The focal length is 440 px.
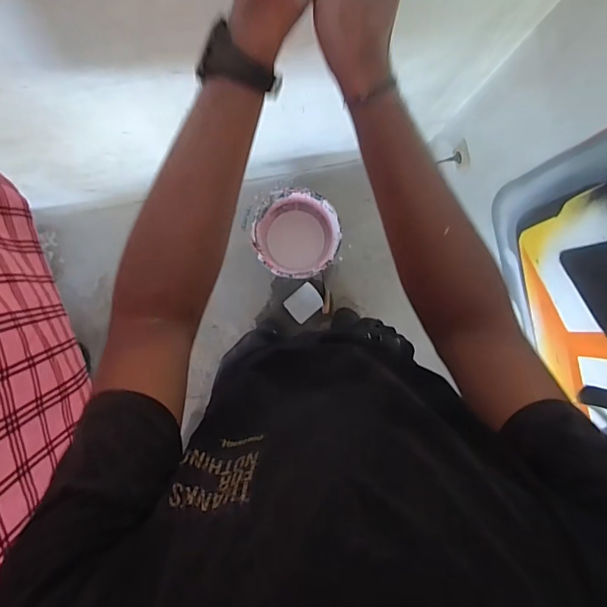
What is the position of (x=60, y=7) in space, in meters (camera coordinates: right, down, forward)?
(-0.326, -0.396, 0.586)

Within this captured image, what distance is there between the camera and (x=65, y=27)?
62.2cm

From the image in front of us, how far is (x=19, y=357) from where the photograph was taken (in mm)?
492

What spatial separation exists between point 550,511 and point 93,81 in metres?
0.88

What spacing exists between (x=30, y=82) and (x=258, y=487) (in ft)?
2.60

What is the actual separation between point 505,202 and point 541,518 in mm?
1050

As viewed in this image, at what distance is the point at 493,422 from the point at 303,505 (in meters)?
0.17

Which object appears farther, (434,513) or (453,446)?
(453,446)

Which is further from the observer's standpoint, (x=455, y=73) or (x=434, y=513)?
(x=455, y=73)

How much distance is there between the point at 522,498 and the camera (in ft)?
0.86

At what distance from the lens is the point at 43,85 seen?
0.75m

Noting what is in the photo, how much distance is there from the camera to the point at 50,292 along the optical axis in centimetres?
67.0

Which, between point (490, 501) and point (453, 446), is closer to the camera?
point (490, 501)

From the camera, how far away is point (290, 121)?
4.728ft

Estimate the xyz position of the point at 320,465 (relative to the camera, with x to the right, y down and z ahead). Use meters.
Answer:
(0.011, 0.109, 0.295)

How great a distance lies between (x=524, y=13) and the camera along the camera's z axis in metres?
0.82

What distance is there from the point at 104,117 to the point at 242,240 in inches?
27.88

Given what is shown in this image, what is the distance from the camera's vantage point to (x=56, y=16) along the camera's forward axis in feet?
1.96

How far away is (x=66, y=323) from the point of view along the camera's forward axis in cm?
67.7

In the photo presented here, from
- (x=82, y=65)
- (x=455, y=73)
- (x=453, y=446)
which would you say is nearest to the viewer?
(x=453, y=446)

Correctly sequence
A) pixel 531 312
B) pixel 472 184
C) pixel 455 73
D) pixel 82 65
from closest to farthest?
pixel 82 65 < pixel 455 73 < pixel 531 312 < pixel 472 184

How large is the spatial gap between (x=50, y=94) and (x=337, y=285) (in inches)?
41.81

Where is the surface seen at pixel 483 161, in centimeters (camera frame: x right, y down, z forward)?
(49.1, -38.6, 119.3)
